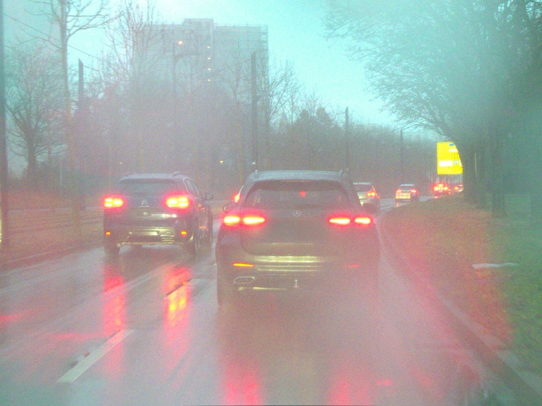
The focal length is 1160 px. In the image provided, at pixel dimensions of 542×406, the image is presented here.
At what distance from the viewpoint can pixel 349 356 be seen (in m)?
12.2

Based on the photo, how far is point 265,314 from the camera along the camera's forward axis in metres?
12.3

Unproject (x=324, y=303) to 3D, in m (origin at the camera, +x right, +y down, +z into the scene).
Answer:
(0.57, 1.06, 12.31)

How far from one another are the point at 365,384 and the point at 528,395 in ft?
14.1

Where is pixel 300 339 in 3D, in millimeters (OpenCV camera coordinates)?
(316, 1433, 12226)

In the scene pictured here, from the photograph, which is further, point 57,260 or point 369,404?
point 57,260

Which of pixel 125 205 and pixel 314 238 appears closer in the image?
pixel 314 238

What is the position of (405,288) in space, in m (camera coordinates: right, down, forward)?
(1.42, 0.89, 12.22)

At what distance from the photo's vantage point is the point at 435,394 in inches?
476

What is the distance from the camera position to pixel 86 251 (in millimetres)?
21996

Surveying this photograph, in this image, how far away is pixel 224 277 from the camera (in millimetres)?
12290

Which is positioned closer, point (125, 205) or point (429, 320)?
point (429, 320)

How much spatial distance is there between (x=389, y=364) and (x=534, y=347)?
2.86m

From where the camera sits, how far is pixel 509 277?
52.2 feet

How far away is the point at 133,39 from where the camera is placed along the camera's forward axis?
37744 mm

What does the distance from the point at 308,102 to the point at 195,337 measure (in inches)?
107

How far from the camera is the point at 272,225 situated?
12231mm

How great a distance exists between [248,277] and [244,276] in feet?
0.17

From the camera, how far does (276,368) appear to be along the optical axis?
40.1 ft

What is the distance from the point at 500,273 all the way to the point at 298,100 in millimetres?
5285

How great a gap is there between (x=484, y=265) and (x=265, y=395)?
22.1ft
